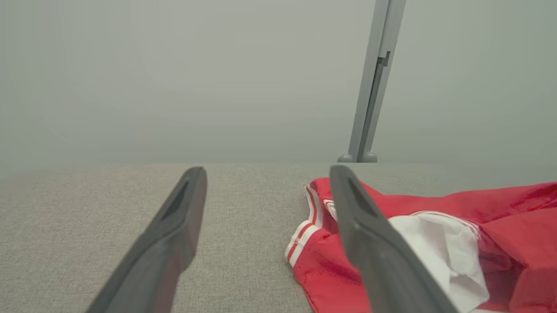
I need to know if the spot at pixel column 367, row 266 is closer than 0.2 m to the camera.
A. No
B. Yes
B.

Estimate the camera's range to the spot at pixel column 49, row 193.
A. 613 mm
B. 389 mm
B.

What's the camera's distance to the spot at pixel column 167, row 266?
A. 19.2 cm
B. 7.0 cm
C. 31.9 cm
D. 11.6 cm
B.

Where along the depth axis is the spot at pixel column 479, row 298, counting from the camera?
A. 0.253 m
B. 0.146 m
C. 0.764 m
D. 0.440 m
A.

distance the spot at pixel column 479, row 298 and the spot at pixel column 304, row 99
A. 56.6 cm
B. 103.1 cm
A.

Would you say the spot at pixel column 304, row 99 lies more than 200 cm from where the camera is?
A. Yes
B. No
B.

